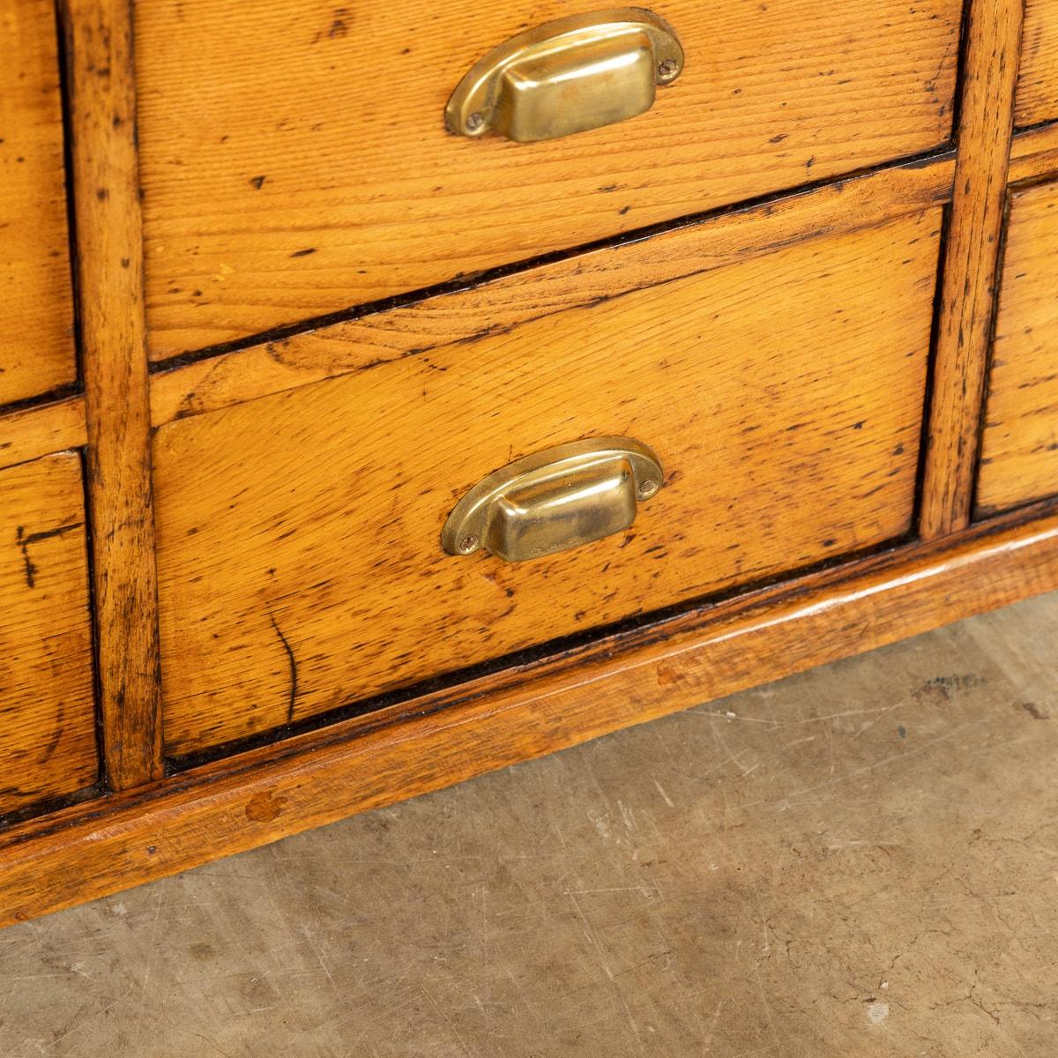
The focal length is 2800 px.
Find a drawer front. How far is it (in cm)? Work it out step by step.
Location: (439, 421)
Edge pixels: (164, 612), (926, 342)
Size in pixels = sqrt((926 - 164)^2 + (612 - 342)^2) = 808 px
True size ≈ 32.0 cm
Distance from the camera = focal length * true size / size in pixels = 2800 * 32.0 / 808 = 110.9 cm
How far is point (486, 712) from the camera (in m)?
1.161
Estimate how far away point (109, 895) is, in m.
1.138
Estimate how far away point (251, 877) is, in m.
1.152
